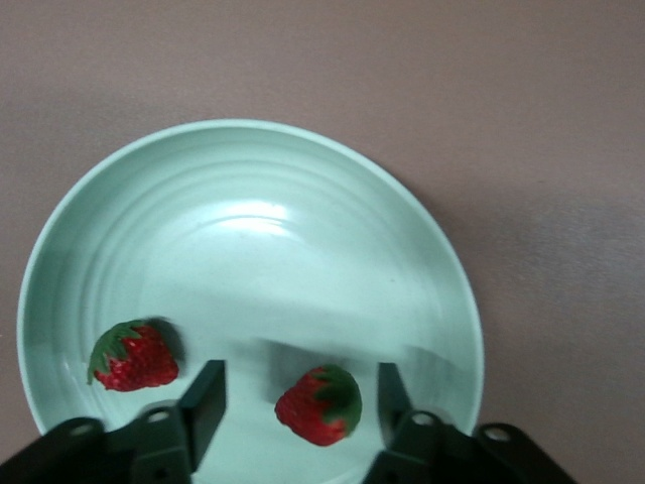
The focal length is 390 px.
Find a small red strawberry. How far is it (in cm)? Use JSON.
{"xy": [320, 407], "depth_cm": 15.6}
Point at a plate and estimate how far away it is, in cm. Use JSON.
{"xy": [287, 259], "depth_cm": 17.7}
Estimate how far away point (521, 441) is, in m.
0.10
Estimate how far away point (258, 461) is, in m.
0.19
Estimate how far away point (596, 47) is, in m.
0.16
